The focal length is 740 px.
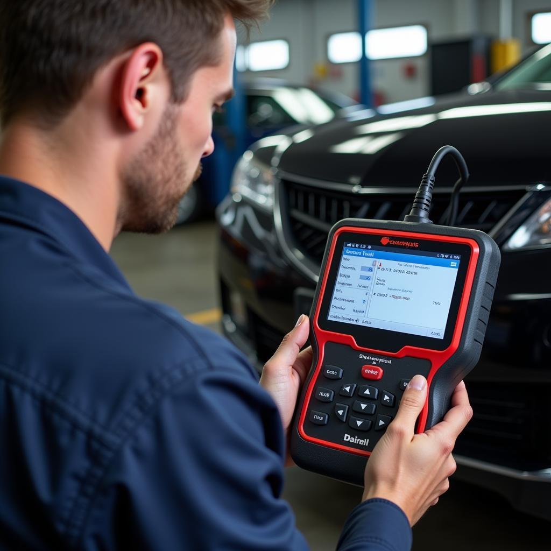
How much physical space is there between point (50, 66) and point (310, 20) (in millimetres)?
14343

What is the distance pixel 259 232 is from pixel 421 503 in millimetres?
1167

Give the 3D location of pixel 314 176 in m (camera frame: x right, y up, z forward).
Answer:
(0.10, 0.25, 1.83)

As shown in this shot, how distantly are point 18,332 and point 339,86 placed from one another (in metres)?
14.1

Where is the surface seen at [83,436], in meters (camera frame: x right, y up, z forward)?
(-0.15, -0.13, 0.57)

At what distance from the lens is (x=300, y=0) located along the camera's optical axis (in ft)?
46.5

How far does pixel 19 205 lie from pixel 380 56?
44.8 ft

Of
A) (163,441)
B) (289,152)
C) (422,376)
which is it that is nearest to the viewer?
(163,441)

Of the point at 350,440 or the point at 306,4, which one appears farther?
the point at 306,4

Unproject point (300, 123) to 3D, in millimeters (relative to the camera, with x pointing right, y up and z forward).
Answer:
(208, 1262, 6105)

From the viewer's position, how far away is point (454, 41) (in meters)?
10.7

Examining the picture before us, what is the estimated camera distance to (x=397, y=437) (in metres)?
0.92

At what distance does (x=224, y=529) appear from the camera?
59cm

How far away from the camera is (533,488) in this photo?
1.43 meters

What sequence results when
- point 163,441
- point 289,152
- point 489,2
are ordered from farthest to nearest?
1. point 489,2
2. point 289,152
3. point 163,441

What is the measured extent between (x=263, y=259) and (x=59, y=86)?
4.05 feet

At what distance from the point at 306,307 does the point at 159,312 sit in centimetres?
111

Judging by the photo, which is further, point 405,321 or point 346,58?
point 346,58

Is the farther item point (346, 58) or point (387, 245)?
point (346, 58)

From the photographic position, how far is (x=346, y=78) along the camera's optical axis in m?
14.1

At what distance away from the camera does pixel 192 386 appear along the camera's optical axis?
1.91 ft

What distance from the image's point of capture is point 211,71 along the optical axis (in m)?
0.80

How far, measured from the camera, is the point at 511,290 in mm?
1418
